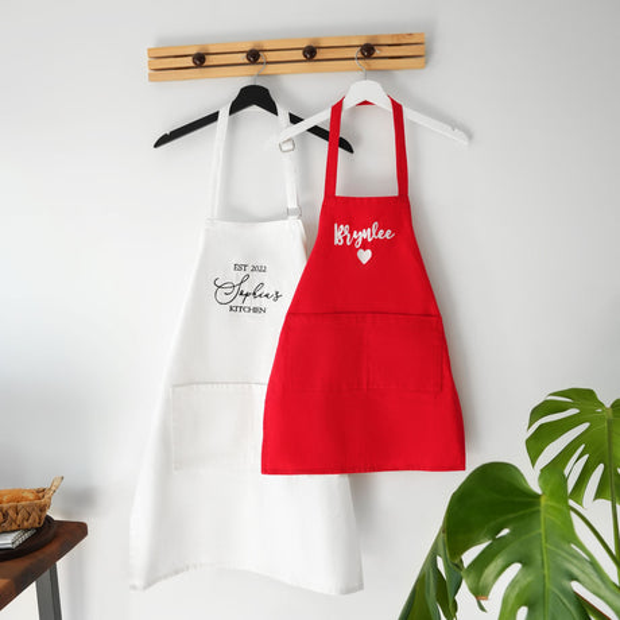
Query: What is the longest dimension of the red apron at pixel (361,345) (metres)?
Result: 0.81 meters
Query: Is the white hanger at pixel (379,100) the larger one, or is the wall-mounted coat rack at pixel (289,57)?
Result: the wall-mounted coat rack
Query: Can I get the width of the white apron at pixel (228,425) (metres)?
Result: 0.45 meters
Query: Work out how far the white hanger at pixel (379,100) is from the wall-mounted coat rack at pixel (289,57). I need it in metres.
Result: 0.23 meters
Query: Say which is physically larger, the black hanger at pixel (239,105) or the white apron at pixel (228,425).
Result: the white apron
